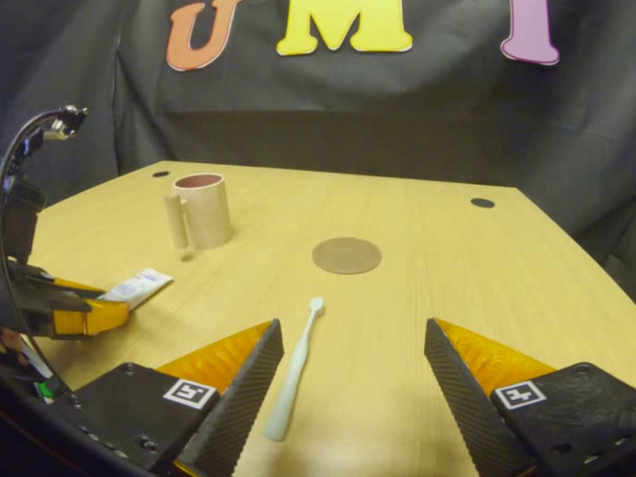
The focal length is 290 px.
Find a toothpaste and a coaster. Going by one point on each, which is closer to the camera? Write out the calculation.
Toothpaste: at (137, 286), depth ~ 23.6 cm
Coaster: at (347, 255), depth ~ 35.0 cm
Comparison: 23.6 < 35.0
Closer: toothpaste
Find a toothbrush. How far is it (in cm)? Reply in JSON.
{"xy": [294, 374], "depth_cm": 17.2}
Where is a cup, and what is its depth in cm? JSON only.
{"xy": [201, 210], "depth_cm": 32.1}
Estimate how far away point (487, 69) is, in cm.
54.4
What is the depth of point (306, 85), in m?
0.653
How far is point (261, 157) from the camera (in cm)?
74.1
